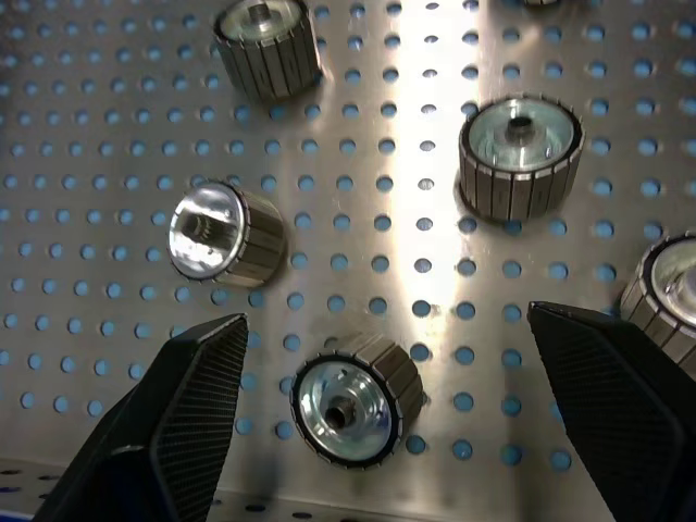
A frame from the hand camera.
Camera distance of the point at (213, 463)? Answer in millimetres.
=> 78 millimetres
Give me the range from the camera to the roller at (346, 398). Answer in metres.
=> 0.116 metres
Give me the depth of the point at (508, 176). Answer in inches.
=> 5.0 inches
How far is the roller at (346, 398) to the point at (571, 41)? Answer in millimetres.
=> 150 millimetres
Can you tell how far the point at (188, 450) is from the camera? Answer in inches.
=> 2.7 inches
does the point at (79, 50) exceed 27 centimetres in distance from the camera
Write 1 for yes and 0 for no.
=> 0
